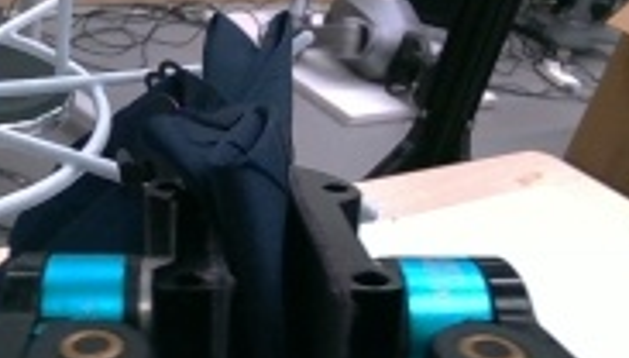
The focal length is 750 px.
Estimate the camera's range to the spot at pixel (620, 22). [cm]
Approximately 224.0 cm

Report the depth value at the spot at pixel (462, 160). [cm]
Approximately 162.9 cm

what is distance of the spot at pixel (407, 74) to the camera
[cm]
Approximately 259.4 cm

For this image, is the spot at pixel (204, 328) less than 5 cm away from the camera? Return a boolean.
False

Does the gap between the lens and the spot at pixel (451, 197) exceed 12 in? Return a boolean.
True

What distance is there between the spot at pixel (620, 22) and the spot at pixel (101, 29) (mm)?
Approximately 1625 mm

